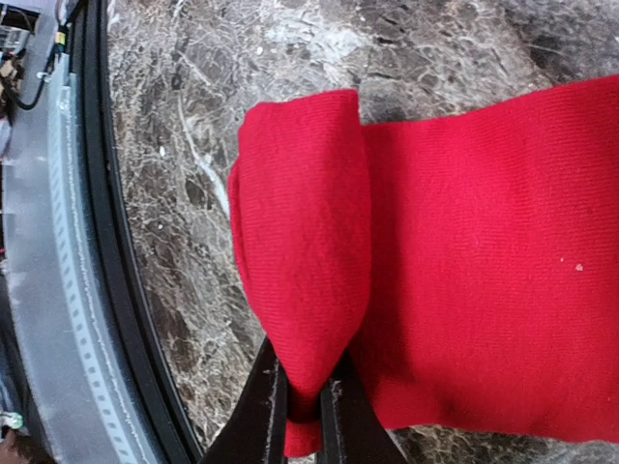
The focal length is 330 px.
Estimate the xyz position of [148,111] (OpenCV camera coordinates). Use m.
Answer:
(-0.075, -0.060, 0.146)

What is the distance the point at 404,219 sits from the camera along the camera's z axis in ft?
0.238

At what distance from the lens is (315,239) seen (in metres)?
0.065

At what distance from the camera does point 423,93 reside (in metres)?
0.077

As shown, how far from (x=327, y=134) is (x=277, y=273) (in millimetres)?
30

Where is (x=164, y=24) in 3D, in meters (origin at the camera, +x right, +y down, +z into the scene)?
(-0.072, -0.110, 0.142)

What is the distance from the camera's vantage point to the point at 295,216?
0.066 metres

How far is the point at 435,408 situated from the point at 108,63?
253 mm

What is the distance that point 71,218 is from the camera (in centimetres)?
19.9

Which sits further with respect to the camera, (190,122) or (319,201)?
(190,122)

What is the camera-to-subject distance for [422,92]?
7.8 cm

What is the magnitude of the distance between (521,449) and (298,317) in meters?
0.073

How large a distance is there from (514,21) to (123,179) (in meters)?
0.181

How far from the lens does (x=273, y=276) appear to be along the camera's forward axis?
0.067 m

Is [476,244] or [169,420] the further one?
[169,420]

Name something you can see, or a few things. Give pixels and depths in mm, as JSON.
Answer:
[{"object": "sock", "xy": [484, 261], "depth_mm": 62}, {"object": "thick roll", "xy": [306, 222], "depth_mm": 65}]

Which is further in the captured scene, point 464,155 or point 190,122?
point 190,122

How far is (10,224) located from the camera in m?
0.389
